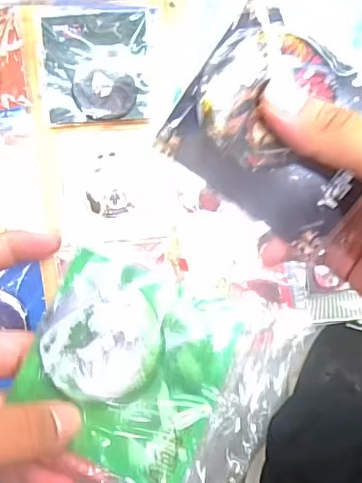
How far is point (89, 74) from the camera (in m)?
0.42
